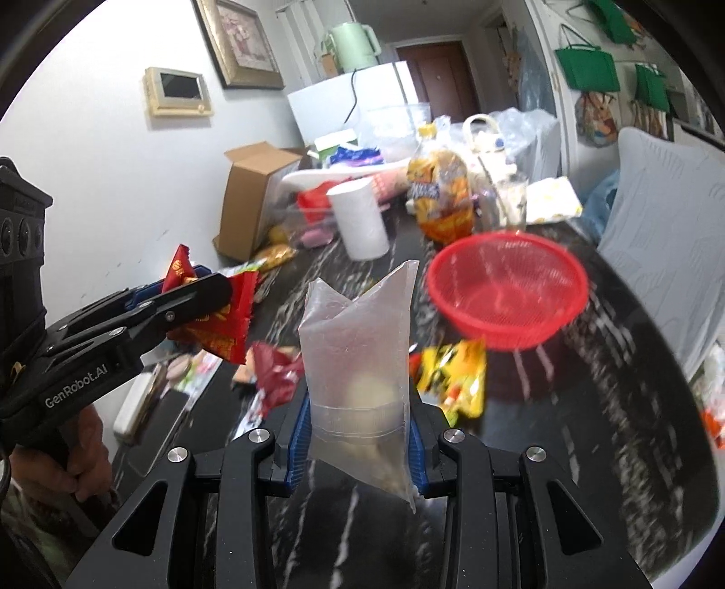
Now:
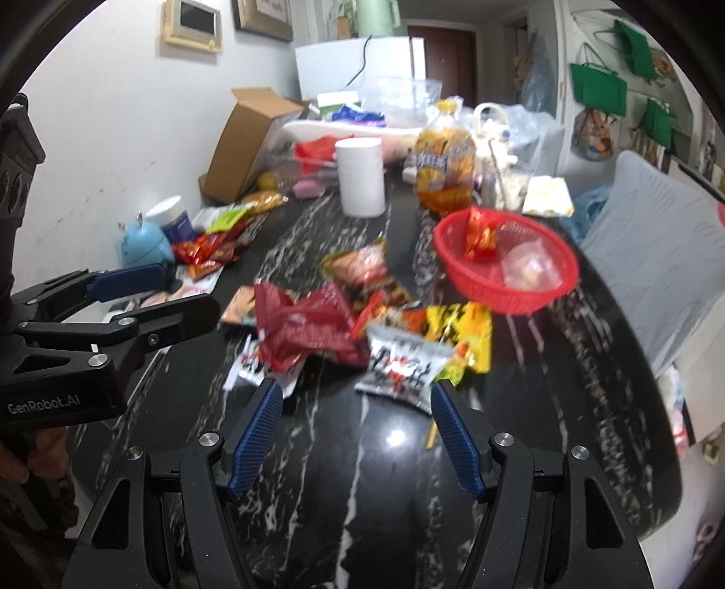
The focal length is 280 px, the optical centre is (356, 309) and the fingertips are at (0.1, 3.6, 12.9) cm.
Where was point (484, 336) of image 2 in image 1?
[479, 375]
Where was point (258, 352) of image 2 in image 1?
[261, 409]
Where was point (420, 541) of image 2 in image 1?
[407, 583]
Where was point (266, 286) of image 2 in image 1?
[263, 348]
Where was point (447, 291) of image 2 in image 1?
[447, 328]
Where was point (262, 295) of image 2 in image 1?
[258, 356]
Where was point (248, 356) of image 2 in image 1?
[254, 413]
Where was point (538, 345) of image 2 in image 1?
[547, 372]
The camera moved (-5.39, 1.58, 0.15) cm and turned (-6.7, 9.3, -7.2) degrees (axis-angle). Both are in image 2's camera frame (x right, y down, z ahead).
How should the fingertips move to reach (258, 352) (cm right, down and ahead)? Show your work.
Match in image 1: (261, 409)
Lens distortion: too large to triangulate
Depth ≈ 23.5 cm
Right of the camera ≈ -8.7 cm
Down from the camera ≈ 3.8 cm
Offset = (right, down, depth) − fingertips = (-8.7, 3.8, 23.5) − (0.1, 3.6, 12.9) = (-8.8, 0.2, 10.6) cm
If I closed now, would that point be between the fingertips? no
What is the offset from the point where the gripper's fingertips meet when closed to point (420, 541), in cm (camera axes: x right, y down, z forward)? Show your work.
Match in image 1: (407, 583)
Lens distortion: too large to triangulate
Depth ≈ 14.1 cm
Right of the camera ≈ 4.4 cm
Down from the camera ≈ 16.2 cm
Offset = (right, down, depth) − fingertips = (4.4, 16.2, 14.1) − (0.1, 3.6, 12.9) = (4.3, 12.6, 1.2) cm
If I closed now, would that point be between the fingertips? no
